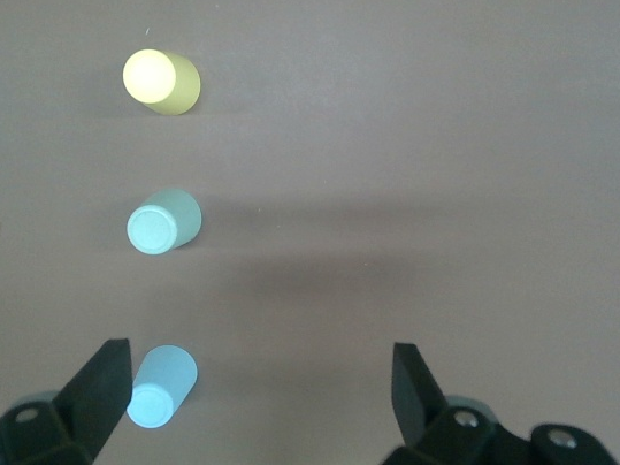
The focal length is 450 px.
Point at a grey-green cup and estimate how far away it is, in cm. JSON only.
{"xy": [163, 222], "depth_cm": 48.4}
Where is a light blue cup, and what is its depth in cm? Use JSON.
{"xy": [160, 386], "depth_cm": 51.2}
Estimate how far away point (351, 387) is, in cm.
60.1
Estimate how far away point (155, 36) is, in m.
0.546
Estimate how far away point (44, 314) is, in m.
0.590
